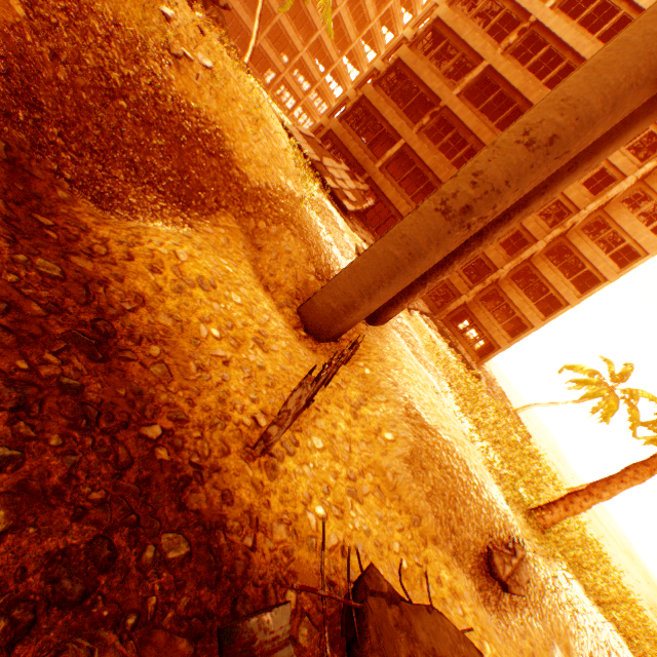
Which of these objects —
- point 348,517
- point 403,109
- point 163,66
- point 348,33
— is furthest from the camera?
point 348,33

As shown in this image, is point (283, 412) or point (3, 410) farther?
point (283, 412)

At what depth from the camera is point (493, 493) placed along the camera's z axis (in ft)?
27.5

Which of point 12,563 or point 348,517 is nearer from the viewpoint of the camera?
point 12,563

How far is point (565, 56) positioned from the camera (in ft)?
59.4

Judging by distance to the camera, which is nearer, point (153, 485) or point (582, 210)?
point (153, 485)

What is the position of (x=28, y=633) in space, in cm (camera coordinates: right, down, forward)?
(-176, 179, 193)

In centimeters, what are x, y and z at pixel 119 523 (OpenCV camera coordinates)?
(-173, 161, 272)

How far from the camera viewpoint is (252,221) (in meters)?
9.23

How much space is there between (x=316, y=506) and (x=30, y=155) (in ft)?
22.0

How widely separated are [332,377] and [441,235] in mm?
4112

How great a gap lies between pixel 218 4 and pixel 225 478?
18.1m

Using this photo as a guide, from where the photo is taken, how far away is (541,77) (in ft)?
71.2

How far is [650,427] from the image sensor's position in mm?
28406

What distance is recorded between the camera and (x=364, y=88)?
22.4 m

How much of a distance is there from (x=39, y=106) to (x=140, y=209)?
1.93 m

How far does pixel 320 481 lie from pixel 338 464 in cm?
78

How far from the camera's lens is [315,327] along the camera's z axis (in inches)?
340

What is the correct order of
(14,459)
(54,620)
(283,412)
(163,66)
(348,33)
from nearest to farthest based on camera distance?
(54,620), (14,459), (283,412), (163,66), (348,33)

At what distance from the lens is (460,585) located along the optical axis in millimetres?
6363

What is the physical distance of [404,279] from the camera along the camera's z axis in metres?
8.26

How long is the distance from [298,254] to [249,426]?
20.9ft

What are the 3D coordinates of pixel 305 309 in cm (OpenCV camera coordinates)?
(-62, -51, 876)
